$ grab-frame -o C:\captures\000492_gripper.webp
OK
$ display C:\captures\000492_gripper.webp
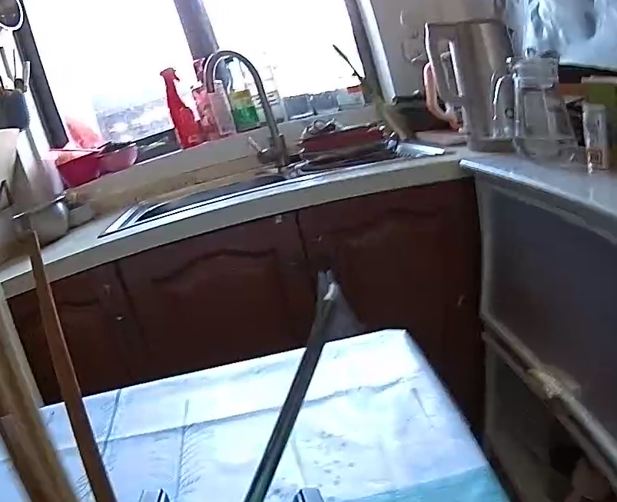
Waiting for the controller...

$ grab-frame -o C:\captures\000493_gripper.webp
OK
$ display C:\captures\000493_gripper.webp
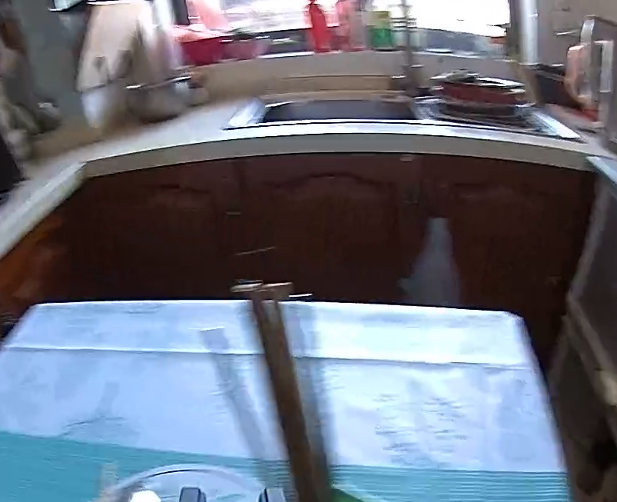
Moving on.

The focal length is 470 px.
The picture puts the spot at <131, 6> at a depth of 1.085 m.
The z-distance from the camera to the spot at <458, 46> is 1.360 m.
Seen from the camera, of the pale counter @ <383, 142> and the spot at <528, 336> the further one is the spot at <528, 336>.
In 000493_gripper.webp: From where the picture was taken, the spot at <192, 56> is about 1.392 m away.
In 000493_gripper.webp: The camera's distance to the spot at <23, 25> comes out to 0.942 m.
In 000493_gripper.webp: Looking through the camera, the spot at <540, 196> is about 0.917 m away.
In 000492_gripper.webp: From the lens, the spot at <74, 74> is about 1.417 m away.
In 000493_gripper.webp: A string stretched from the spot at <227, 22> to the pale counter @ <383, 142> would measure 0.879 m.
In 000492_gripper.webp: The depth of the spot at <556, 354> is 0.711 m.
